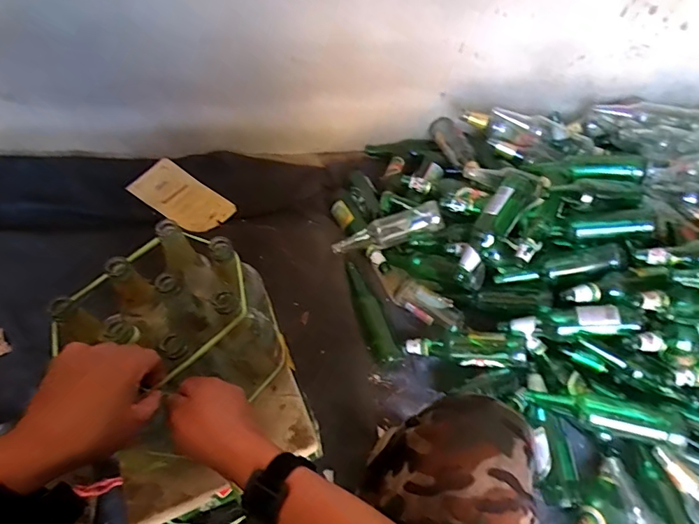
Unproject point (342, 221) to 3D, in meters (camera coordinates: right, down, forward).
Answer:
(-0.016, -0.099, 1.136)

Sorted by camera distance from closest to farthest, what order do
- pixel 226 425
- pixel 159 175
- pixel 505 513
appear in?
1. pixel 505 513
2. pixel 226 425
3. pixel 159 175

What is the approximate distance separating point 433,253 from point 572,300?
30.9cm

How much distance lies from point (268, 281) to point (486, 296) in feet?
1.594

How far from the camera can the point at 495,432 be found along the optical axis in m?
0.409

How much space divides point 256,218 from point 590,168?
31.31 inches

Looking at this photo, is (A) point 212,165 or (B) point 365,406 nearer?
(B) point 365,406

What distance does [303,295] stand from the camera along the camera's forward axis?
106.5 cm

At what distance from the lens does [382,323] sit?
1038 mm

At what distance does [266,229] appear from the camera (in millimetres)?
1152

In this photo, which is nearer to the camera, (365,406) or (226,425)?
(226,425)

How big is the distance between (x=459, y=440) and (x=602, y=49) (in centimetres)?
109.6

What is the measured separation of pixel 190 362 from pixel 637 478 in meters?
0.850

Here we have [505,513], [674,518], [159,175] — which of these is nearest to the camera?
[505,513]

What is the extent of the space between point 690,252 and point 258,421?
2.857 feet

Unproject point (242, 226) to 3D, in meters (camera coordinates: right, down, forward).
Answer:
(-0.263, -0.088, 1.156)

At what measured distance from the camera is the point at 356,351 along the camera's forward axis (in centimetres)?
99.3

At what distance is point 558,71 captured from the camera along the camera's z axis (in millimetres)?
1167

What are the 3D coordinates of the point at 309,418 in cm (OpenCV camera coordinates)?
(-6.0, 23.6, 70.9)

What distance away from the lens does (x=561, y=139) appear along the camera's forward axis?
45.65 inches

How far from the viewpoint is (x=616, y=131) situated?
1098 mm

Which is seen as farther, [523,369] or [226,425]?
[523,369]

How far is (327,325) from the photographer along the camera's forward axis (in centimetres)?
102.9
